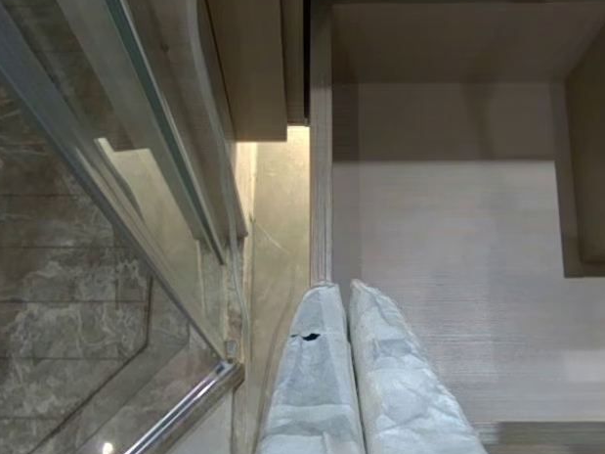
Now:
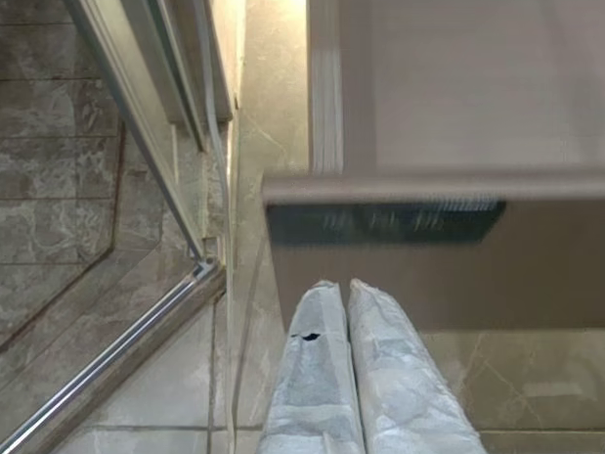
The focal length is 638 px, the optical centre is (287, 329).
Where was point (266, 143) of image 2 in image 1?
[276, 250]
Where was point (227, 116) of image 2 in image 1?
[243, 233]
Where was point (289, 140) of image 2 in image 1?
[296, 247]
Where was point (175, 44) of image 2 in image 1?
[205, 207]
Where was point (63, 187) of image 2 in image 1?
[104, 291]
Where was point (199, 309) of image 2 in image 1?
[221, 397]
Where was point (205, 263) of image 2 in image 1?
[226, 363]
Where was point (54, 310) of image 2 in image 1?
[99, 399]
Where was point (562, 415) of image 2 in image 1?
out of view
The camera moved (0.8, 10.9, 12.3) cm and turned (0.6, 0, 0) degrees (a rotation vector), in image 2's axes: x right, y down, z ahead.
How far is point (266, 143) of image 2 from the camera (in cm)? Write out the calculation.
In image 1: (276, 250)
Lens distortion: small
Without the rotation = (276, 250) rotated by (-0.6, 0, 0) degrees = (276, 257)
Shift in y = 257 - 143 = 114 px
Pixels from centre = 257 - 329 = -72 px
Depth = (focal length * move down - pixels from centre * move ahead) / shift = (638 * 10.9 - (-72) * 12.3) / 114 = (6954.2 - (-885.6)) / 114 = 7839.8 / 114 = 68.8 cm
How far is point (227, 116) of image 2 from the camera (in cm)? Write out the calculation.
In image 1: (243, 233)
Lens distortion: small
Without the rotation = (243, 233) rotated by (-0.6, 0, 0) degrees = (243, 240)
Shift in y = 240 - 116 = 124 px
Pixels from centre = 240 - 329 = -89 px
Depth = (focal length * move down - pixels from centre * move ahead) / shift = (638 * 10.9 - (-89) * 12.3) / 124 = (6954.2 - (-1094.7)) / 124 = 8048.9 / 124 = 64.9 cm
